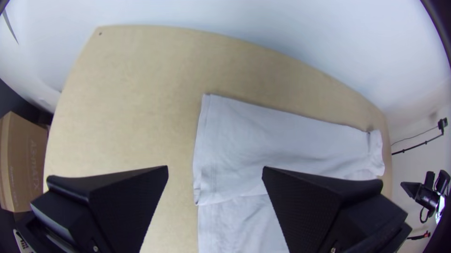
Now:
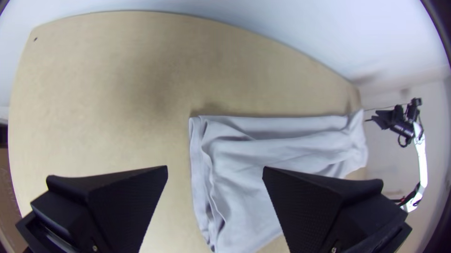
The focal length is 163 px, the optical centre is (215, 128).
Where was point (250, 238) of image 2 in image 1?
[244, 221]
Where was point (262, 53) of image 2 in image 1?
[273, 62]
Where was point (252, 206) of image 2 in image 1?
[250, 185]
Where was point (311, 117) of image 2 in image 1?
[322, 122]
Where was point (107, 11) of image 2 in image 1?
[156, 24]
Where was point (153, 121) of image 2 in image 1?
[177, 93]
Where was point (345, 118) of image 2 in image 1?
[364, 133]
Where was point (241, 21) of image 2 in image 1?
[257, 39]
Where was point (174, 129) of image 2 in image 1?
[191, 100]
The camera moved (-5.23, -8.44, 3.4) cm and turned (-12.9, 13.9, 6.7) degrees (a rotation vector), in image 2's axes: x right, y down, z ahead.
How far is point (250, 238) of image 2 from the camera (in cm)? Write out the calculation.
In image 1: (244, 221)
Lens distortion: too large to triangulate
Estimated depth ≈ 20.0 cm
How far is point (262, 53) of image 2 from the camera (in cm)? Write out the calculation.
In image 1: (273, 62)
Lens distortion: too large to triangulate
Estimated depth ≈ 25.0 cm
